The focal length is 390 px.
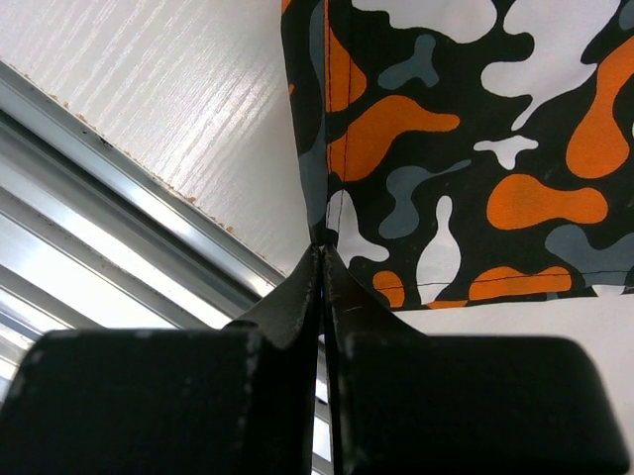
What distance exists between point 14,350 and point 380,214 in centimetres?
16.6

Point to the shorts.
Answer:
[456,119]

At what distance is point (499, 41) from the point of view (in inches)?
5.33

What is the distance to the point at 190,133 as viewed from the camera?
0.472 feet

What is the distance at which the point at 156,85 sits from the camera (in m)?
0.138

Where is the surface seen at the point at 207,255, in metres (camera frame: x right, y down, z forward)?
(-0.047, 0.006, 0.158)

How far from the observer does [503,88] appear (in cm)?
14.1

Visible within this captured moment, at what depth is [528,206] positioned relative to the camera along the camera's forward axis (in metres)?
0.161

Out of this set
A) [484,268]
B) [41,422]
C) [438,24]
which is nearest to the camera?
[41,422]

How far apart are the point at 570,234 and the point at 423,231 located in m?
0.066

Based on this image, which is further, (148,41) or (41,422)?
(148,41)

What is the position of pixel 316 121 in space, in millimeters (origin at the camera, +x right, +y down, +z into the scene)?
(-2, -43, 141)

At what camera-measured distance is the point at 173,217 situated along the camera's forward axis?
0.153 m

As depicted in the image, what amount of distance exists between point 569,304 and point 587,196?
2.19 inches

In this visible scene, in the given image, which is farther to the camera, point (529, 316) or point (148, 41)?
point (529, 316)

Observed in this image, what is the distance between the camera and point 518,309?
184 millimetres

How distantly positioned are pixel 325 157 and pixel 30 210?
11.5cm

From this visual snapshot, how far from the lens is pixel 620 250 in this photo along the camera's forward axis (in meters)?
0.173
